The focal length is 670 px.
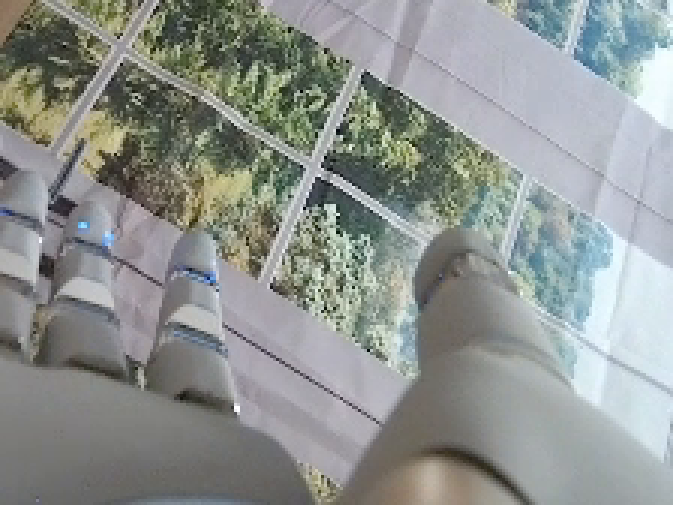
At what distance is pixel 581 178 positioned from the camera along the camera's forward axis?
2.422ft

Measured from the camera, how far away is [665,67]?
2.732 ft

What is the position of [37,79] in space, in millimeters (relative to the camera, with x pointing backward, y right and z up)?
(-513, -249, 133)

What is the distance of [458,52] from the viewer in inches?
28.06

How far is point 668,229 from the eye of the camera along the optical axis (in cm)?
77.0

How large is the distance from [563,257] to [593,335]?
7.1cm

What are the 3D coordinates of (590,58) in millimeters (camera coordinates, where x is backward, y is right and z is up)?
(-786, 264, 196)

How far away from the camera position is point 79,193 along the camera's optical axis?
0.505m

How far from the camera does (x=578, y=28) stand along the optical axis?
79.1 cm

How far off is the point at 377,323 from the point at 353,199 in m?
0.103

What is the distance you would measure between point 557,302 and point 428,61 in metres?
0.246

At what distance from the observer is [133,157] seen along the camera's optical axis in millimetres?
534

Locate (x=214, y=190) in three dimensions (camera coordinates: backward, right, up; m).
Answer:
(-0.558, -0.106, 0.049)

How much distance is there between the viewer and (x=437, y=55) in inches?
27.56

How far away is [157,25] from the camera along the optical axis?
0.576 m

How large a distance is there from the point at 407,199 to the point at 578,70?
0.267 m
